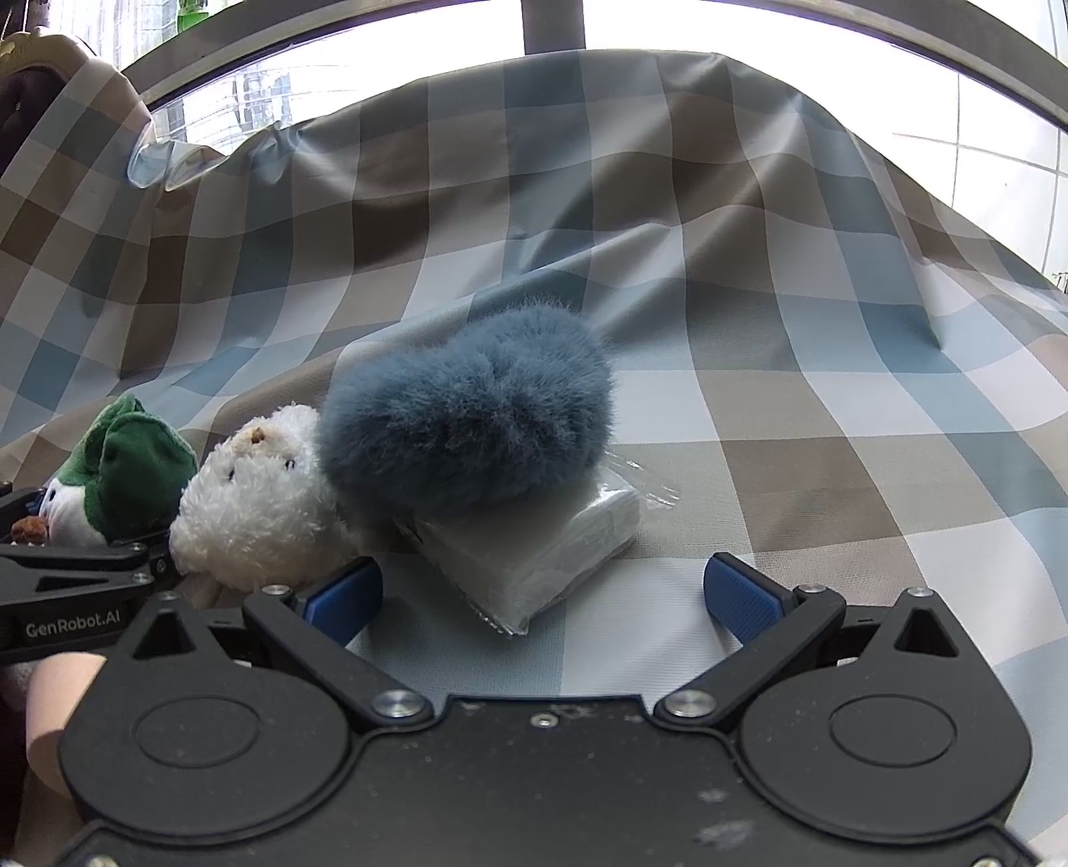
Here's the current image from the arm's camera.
(1) To end up at the cloth at <843, 371>, should the blue furry ball be nudged left or right?
(A) left
(B) right
Solution: B
(2) in this photo, which way does the blue furry ball have to slide to end up at the small fluffy white plush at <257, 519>: right or left?
(A) right
(B) left
Solution: B
(3) Direction in the image for moving the cloth at <843, 371> to the small fluffy white plush? Select up or down.
(A) up
(B) down
Solution: B
(4) compared to the cloth at <843, 371>, is the blue furry ball farther from or closer to the camera?
(A) closer
(B) farther
Solution: A
(5) Using the small fluffy white plush as the baseline, is the cloth at <843, 371> closer to the camera or farther from it?
(A) farther
(B) closer
Solution: A
